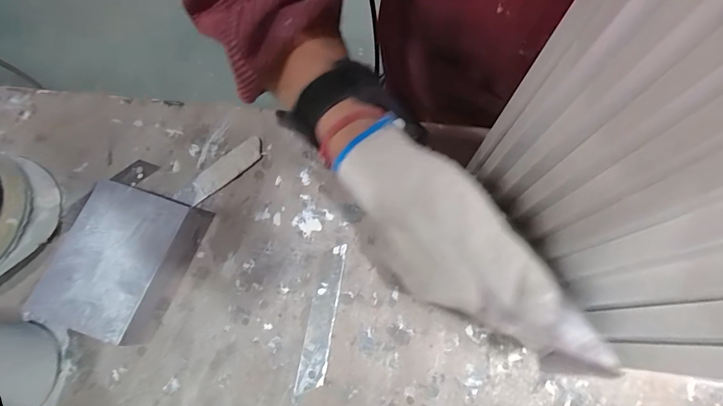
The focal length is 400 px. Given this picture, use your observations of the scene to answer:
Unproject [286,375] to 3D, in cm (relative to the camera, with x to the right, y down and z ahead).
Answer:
(-5.1, 11.6, 26.7)

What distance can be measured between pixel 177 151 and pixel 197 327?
141mm

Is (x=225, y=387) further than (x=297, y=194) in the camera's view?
No

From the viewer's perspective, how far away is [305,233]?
0.299 meters

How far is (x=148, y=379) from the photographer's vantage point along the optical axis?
0.871ft

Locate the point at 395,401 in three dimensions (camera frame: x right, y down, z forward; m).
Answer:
(0.023, 0.131, 0.262)

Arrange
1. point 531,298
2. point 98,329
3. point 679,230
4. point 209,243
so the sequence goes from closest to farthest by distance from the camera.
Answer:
point 679,230 → point 531,298 → point 98,329 → point 209,243

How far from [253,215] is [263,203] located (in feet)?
0.040

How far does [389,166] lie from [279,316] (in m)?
0.141

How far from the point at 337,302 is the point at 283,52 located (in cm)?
16.9

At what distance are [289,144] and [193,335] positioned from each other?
159 millimetres

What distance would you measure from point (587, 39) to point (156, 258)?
10.64 inches

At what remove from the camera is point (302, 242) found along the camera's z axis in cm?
29.7

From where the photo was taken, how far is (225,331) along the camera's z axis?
0.277 meters

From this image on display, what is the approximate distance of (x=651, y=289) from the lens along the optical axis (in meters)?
0.161

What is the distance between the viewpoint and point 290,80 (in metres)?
0.245

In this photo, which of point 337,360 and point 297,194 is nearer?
point 337,360

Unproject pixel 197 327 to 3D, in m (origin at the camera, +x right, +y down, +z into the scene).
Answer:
(-0.115, 0.088, 0.278)

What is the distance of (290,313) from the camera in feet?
0.918

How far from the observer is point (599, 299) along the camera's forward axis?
194mm

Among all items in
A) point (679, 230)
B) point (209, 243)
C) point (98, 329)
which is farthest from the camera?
point (209, 243)

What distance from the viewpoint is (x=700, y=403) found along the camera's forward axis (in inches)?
10.29

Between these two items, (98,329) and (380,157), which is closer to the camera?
(380,157)
